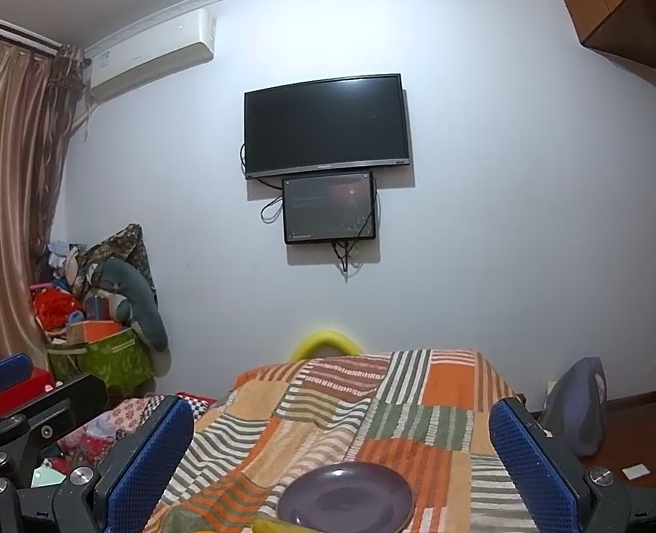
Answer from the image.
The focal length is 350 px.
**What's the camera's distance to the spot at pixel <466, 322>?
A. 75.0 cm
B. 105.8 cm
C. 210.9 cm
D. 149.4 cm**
D.

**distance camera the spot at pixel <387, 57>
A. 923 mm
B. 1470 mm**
B.

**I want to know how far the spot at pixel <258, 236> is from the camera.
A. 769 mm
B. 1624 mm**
B.

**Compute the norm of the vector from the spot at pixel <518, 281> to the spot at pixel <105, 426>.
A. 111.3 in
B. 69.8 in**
B.

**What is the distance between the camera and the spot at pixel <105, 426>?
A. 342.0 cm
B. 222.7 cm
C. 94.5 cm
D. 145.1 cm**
C.

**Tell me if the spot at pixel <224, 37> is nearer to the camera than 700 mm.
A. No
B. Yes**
A.

